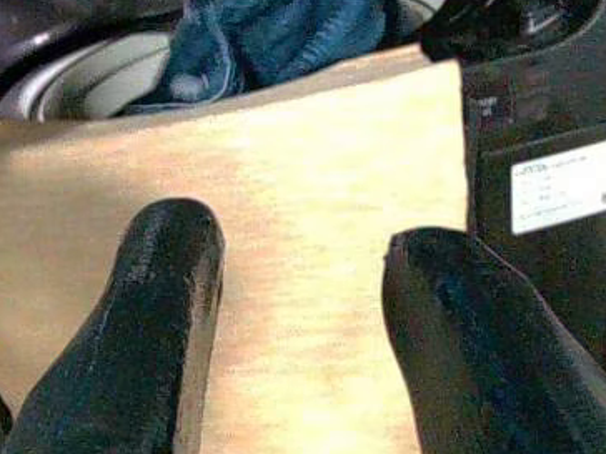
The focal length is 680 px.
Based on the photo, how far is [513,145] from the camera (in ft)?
1.218

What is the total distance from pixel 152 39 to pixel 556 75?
47.3 cm

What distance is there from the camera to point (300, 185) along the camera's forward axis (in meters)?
0.375

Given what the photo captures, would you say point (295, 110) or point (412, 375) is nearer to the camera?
point (412, 375)

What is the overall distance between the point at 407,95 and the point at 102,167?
0.174 metres

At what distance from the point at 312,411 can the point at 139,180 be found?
0.198 m

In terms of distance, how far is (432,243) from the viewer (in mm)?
94

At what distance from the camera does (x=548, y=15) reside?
37.7cm

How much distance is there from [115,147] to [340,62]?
15.7 cm

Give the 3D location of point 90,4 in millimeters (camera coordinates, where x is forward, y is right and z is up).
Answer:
(699, -230, 241)

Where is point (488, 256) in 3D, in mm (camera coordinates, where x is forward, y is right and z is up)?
(89, 23, -4)

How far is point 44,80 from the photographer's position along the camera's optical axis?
2.157ft

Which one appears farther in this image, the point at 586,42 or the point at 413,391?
the point at 586,42

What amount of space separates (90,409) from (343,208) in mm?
326

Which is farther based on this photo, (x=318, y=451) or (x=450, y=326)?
(x=318, y=451)

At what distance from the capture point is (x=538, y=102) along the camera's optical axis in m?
0.362

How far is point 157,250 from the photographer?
8.3 centimetres

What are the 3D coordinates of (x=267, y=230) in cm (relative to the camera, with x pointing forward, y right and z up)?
(38.9, -2.1, -0.2)

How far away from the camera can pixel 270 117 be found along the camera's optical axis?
359 millimetres

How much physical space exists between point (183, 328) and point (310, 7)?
1.313ft

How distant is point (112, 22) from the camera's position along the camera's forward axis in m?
0.710
